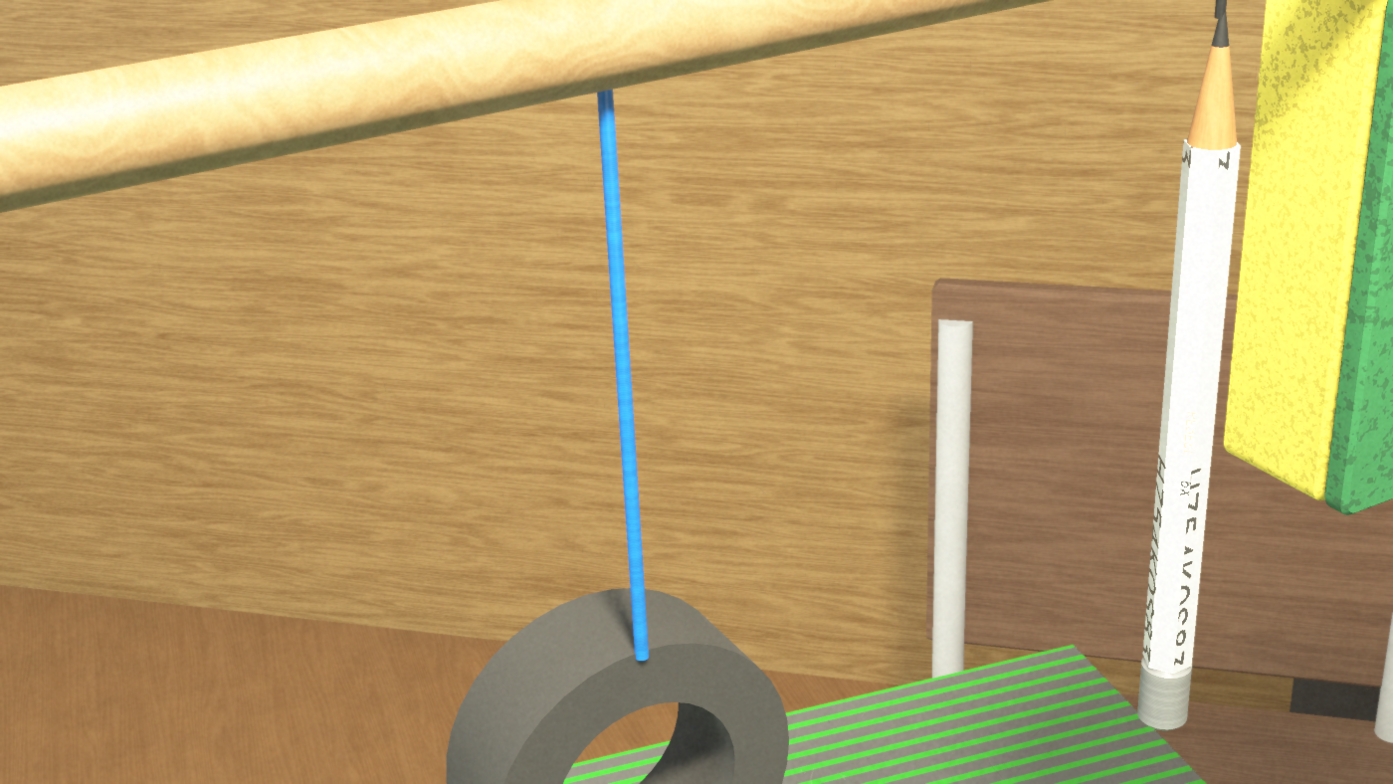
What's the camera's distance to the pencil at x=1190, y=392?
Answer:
0.31 meters
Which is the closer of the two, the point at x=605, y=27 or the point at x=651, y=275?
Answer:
the point at x=605, y=27
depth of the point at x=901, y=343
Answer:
2.20 meters
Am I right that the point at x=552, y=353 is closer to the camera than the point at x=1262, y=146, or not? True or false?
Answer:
false
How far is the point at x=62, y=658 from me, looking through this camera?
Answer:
2.56 meters
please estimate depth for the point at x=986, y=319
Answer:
1.47 meters
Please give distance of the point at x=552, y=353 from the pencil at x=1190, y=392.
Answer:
2.04 meters
